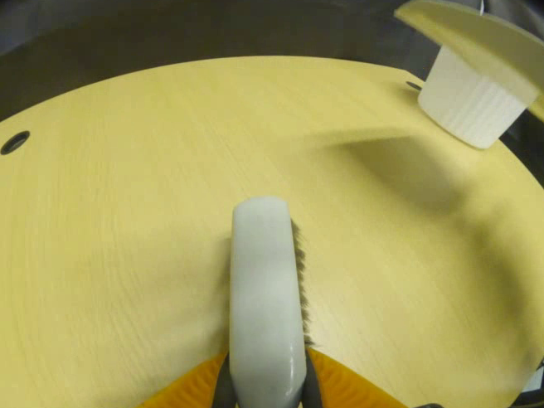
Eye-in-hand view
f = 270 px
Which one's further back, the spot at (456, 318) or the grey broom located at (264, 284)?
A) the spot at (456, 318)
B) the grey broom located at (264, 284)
A) the spot at (456, 318)
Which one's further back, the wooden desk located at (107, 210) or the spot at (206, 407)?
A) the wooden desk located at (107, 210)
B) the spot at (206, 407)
A) the wooden desk located at (107, 210)
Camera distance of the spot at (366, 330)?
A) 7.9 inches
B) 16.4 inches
A) 7.9 inches
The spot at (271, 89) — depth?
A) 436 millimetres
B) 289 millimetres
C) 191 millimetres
A) 436 millimetres
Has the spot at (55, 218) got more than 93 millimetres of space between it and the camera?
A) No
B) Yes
B) Yes
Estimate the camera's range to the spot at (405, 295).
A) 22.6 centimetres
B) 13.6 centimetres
A) 22.6 centimetres
